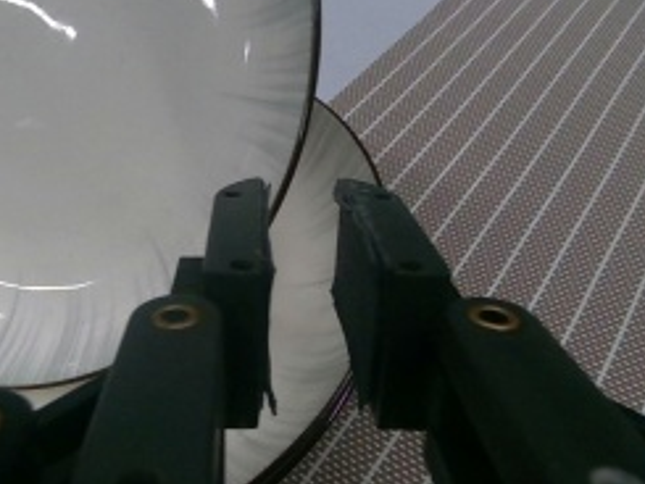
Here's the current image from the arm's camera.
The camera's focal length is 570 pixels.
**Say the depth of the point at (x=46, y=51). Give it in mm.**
155

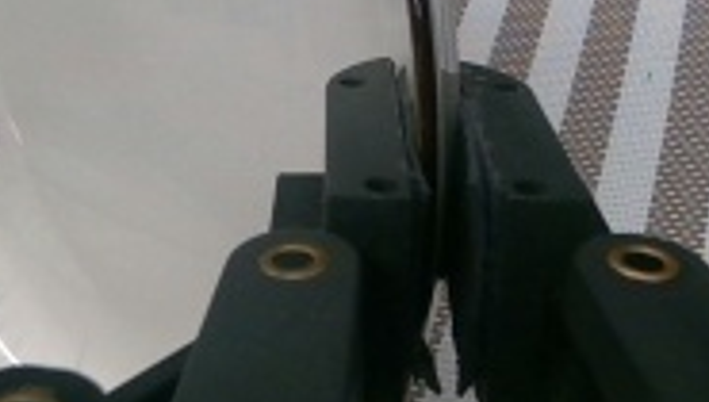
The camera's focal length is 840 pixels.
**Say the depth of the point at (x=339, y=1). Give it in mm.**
119

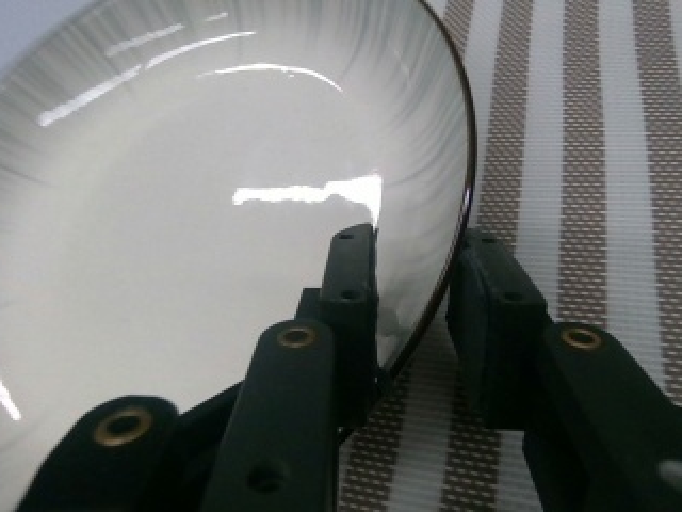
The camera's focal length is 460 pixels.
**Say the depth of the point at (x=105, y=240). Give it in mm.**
174

